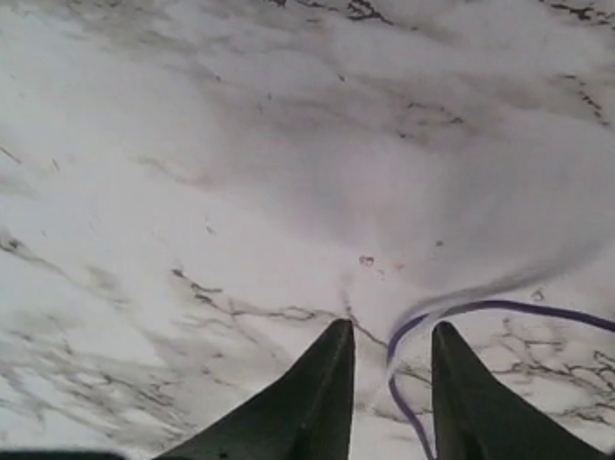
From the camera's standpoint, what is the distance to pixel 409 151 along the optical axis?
13.5cm

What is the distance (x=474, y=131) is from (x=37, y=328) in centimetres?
20.3

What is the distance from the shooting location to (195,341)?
0.224 metres

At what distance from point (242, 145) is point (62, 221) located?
0.080m

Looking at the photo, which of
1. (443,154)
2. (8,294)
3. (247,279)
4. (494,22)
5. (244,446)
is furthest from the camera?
(8,294)

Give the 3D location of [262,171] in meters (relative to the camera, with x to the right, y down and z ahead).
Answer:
(-0.009, -0.013, 0.158)

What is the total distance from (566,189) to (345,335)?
0.048 m

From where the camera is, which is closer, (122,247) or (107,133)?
(107,133)

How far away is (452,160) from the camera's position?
5.16 inches

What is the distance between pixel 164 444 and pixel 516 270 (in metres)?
0.199

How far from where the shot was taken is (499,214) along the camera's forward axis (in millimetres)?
134

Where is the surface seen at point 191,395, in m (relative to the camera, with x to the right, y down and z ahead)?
(-0.039, 0.057, 0.251)

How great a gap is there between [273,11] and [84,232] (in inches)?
4.19

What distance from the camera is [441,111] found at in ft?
0.411

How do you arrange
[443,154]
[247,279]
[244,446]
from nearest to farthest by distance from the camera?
[244,446] → [443,154] → [247,279]

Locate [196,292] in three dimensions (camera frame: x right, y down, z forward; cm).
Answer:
(-3.0, 1.8, 20.4)

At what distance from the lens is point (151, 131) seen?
0.166 m

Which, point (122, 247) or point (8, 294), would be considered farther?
point (8, 294)

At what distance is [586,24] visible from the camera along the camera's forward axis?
102mm

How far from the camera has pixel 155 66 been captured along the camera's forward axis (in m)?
0.152

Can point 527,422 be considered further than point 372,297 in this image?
No

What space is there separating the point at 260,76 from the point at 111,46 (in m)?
0.035

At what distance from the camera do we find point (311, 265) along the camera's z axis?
0.564 feet
